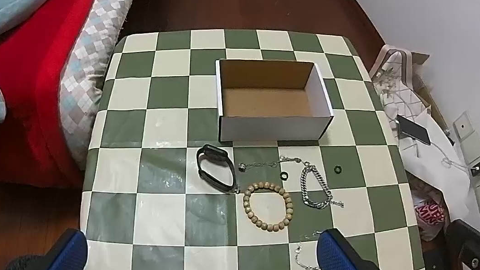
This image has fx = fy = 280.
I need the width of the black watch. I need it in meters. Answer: 0.058
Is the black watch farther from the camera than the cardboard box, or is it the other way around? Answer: cardboard box
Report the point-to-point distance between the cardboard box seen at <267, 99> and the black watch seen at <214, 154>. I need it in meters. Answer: 0.167
